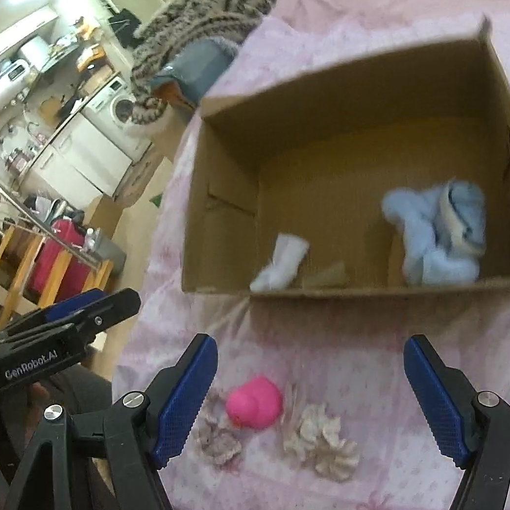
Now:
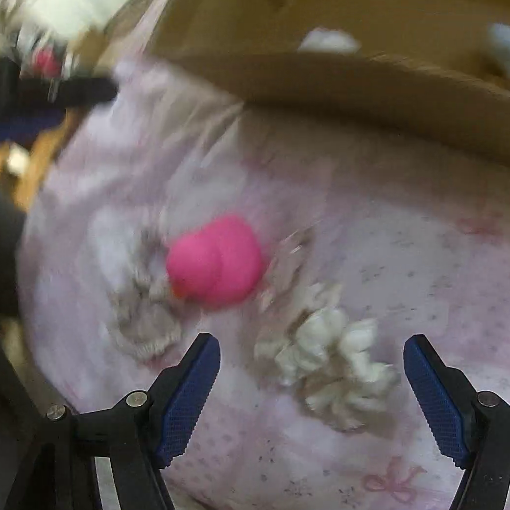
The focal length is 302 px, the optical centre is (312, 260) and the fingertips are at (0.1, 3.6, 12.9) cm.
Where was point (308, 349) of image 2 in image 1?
[307, 438]
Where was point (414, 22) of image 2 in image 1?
[338, 210]
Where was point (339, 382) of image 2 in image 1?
[329, 453]
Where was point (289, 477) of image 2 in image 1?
out of view
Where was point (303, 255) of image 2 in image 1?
[296, 390]
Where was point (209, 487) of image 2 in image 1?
out of view
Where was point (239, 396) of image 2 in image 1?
[280, 475]
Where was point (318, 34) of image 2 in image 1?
[281, 241]
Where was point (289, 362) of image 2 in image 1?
[300, 448]
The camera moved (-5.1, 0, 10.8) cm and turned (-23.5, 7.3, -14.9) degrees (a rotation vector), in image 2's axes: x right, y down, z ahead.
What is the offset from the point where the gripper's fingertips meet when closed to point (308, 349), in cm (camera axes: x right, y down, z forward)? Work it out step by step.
Same point in image 1: (307, 438)
Lens distortion: too large to triangulate
Depth by eye ≈ 11.5 cm
Right of the camera = (x − centre x) × depth / focal length = (308 − 312) × 11.5 / 302 = -0.2 cm
Down from the camera = (y − centre y) × depth / focal length = (349 − 260) × 11.5 / 302 = 3.4 cm
From the fingertips = (right, down, depth) − fingertips = (-0.2, 3.4, 11.5) − (0.1, 3.6, 12.9) = (-0.3, -0.2, -1.4) cm
Between the fingers? yes
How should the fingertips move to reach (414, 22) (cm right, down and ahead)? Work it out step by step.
Same point in image 1: (338, 210)
Lens distortion: too large to triangulate
Depth by eye ≈ 15.3 cm
Right of the camera ≈ 7.1 cm
Down from the camera ≈ -16.7 cm
From the fingertips = (right, down, depth) − fingertips = (7.1, -16.7, 15.3) − (0.1, 3.6, 12.9) = (7.0, -20.3, 2.4) cm
Between the fingers? no
